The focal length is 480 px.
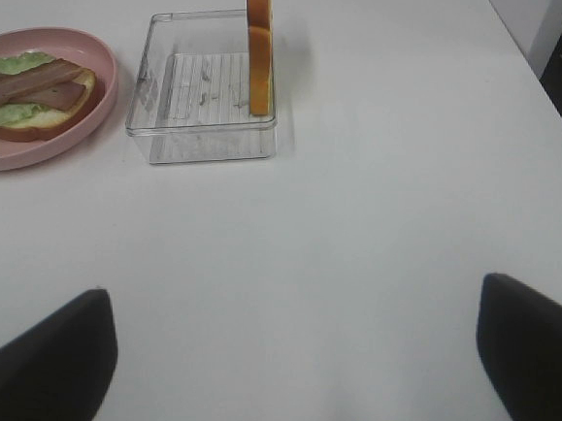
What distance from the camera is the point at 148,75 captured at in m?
0.485

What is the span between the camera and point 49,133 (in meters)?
0.463

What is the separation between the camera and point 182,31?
21.50 inches

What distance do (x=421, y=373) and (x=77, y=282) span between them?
261mm

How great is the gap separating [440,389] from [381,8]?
470mm

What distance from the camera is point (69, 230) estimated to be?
1.357ft

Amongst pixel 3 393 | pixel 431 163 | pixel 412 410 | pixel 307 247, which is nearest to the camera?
pixel 3 393

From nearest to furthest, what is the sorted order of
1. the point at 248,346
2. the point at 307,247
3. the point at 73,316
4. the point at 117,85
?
the point at 73,316 → the point at 248,346 → the point at 307,247 → the point at 117,85

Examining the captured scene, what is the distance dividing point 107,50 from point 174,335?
0.327m

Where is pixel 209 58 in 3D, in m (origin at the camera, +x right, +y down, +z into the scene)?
(-0.083, -0.176, 0.556)

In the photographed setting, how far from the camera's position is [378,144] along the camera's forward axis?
461mm

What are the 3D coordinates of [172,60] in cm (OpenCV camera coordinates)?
(-12.4, -17.1, 55.1)

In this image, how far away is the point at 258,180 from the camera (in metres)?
0.439

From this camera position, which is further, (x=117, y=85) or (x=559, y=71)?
(x=559, y=71)

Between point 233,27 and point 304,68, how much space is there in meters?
0.095

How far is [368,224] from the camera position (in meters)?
0.404

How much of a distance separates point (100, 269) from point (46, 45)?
31.8cm

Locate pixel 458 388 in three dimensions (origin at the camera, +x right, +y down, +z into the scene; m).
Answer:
(0.115, 0.115, 0.320)

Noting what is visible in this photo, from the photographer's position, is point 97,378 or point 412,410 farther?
point 412,410

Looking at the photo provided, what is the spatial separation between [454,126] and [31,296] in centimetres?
39.8

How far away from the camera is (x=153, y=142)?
0.432 meters

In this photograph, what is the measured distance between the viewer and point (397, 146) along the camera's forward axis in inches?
18.02

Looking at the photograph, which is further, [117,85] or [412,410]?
[117,85]
